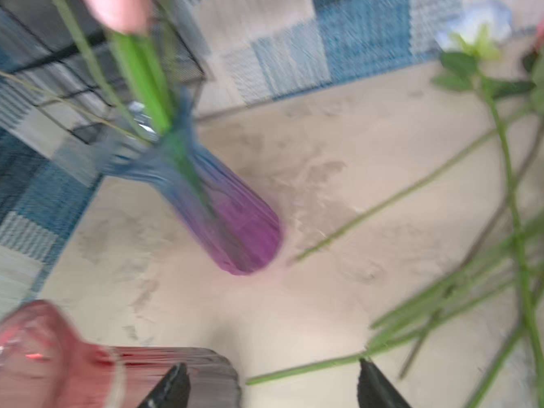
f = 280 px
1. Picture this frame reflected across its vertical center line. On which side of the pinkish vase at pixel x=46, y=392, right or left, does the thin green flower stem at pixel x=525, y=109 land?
left
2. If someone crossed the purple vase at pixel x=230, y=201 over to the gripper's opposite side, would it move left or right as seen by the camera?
right
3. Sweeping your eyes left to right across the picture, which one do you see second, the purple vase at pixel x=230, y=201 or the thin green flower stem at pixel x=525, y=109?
the thin green flower stem
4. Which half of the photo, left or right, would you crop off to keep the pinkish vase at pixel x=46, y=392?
right
